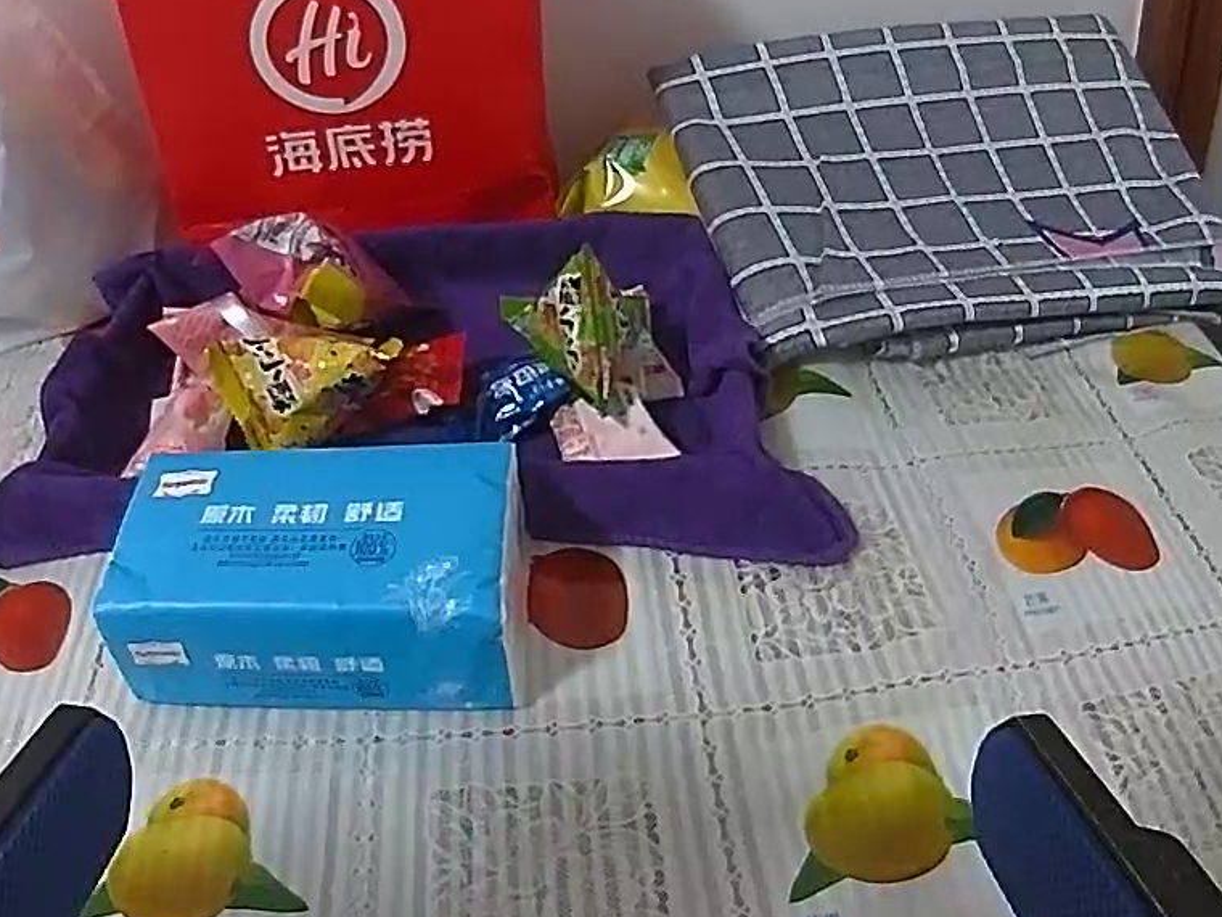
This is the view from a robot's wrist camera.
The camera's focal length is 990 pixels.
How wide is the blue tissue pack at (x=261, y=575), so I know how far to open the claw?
0.098 metres or so.
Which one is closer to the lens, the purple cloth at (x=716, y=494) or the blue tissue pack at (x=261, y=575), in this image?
The blue tissue pack is in front.
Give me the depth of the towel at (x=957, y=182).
Roughly 0.548 metres.
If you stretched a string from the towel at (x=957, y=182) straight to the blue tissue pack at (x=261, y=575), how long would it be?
Around 0.452 metres, point to point.
